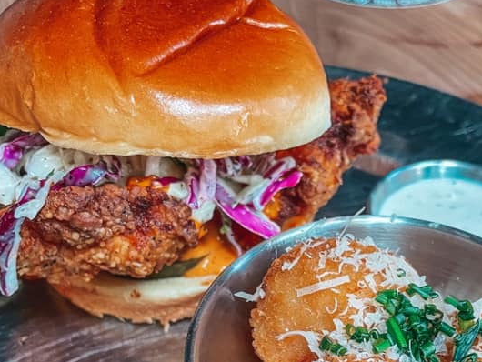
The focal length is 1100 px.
Query: what depth is the ranch sauce cup near (464, 202) at
Result: 39.0cm
Query: Need depth of the bottom bun near (137, 297) from the camera.
Result: 34.7cm
Query: The fried chicken cutlet near (163, 218) — depth?
Result: 33.0cm
Query: In the actual world, the bottom bun near (137, 297) is how far from the spot at (183, 196)?
Result: 3.5cm
Query: what is distance of the spot at (468, 144) to the camera
Result: 42.2cm
Query: Of the spot at (183, 196) and the spot at (326, 323), which one is farther from the camera?
Result: The spot at (183, 196)
